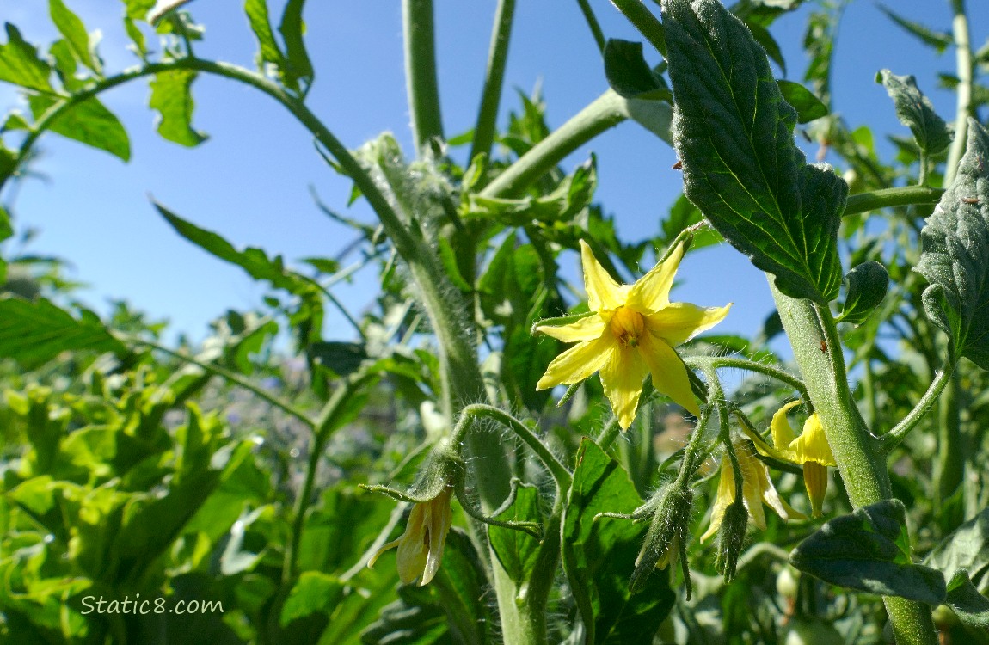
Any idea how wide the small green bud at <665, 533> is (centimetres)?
0.5 cm
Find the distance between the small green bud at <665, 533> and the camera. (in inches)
5.2 in
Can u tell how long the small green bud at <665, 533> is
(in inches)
0.6 in
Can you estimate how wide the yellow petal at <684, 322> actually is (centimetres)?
0.5 cm
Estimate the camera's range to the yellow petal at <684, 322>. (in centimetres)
13.5 cm
